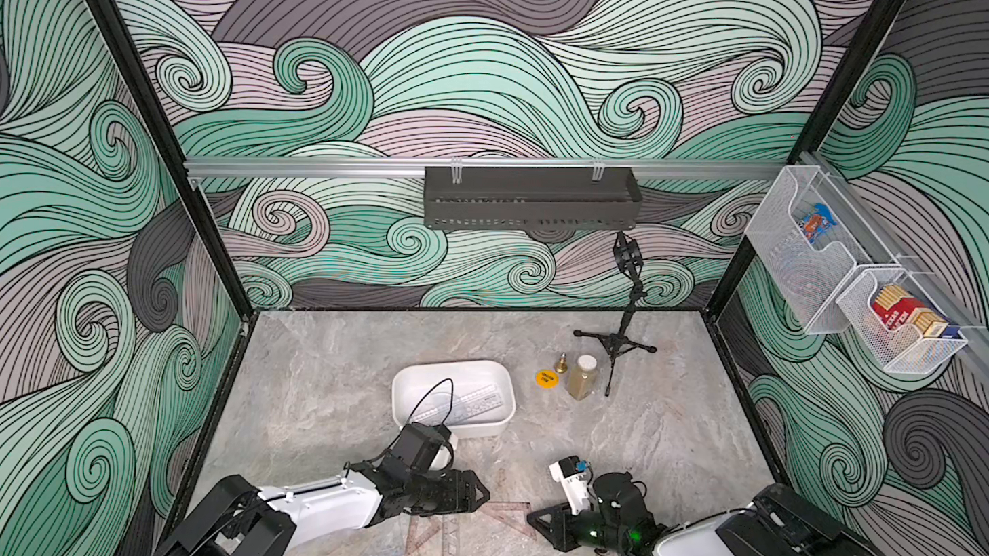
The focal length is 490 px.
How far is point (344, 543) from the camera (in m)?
0.867
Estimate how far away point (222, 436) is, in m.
1.009
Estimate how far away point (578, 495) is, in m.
0.825
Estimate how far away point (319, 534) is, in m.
0.570
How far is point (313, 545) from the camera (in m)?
0.866
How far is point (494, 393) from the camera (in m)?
1.072
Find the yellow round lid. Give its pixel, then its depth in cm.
(545, 378), 109.9 cm
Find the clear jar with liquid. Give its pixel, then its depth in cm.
(582, 380), 100.7 cm
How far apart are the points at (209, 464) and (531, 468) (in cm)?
62.9
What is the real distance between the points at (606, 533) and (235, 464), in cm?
70.3
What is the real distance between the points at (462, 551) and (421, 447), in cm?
26.5
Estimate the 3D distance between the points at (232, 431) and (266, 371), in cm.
16.3
